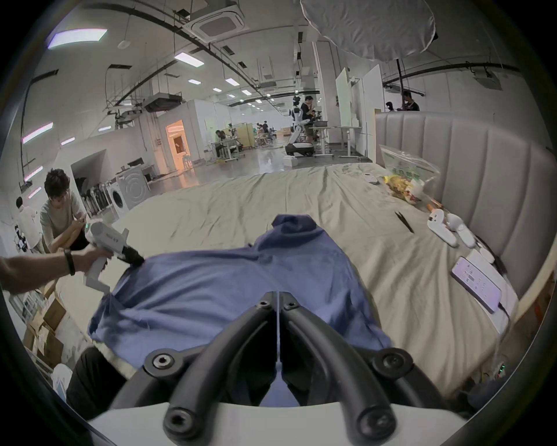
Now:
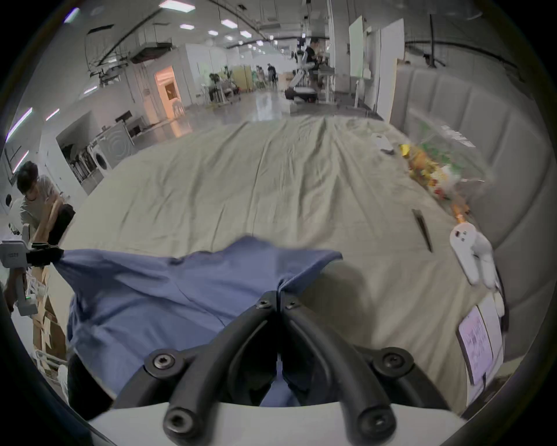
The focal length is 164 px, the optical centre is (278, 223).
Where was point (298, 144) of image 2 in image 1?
[310, 186]
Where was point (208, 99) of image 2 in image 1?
[215, 155]
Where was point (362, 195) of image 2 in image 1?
[359, 209]
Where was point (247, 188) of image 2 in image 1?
[281, 213]
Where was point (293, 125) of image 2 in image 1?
[303, 173]
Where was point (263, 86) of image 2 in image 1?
[264, 143]
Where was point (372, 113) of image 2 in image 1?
[363, 158]
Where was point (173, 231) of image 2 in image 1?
[229, 239]
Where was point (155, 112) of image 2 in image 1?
[165, 163]
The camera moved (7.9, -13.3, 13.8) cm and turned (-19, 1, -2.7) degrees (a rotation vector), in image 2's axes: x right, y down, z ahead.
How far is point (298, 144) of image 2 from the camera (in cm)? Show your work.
Same point in image 1: (310, 186)
Lens distortion: too large to triangulate
Estimated depth ≈ 50.3 cm
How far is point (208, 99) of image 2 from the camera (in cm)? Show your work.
Same point in image 1: (215, 155)
Lens distortion: too large to triangulate
Estimated depth ≈ 470.3 cm
